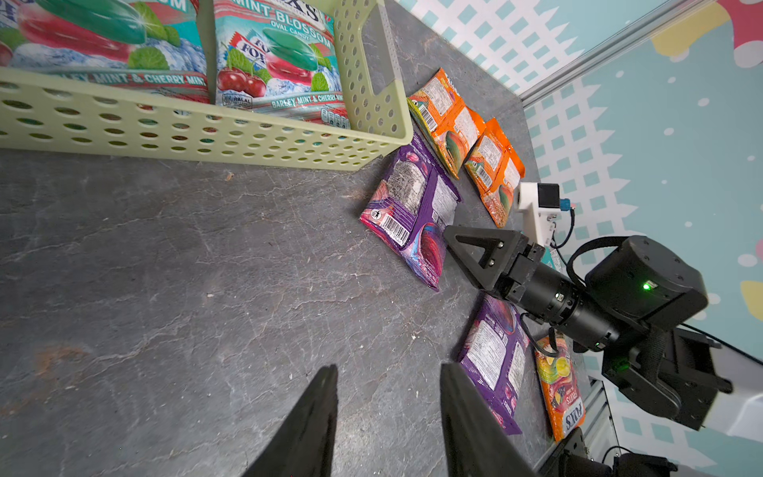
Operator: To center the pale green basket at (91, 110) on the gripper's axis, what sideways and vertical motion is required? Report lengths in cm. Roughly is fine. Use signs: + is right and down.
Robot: -15, -8
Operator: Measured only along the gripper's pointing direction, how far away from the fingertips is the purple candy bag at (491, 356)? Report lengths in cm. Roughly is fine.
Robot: 18
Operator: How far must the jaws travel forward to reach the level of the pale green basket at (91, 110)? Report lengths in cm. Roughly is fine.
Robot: 8
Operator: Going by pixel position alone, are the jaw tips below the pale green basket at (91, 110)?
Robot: Yes.
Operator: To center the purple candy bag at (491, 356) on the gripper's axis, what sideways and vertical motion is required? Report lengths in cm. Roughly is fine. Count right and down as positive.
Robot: 14, 21
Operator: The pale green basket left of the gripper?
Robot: Yes.
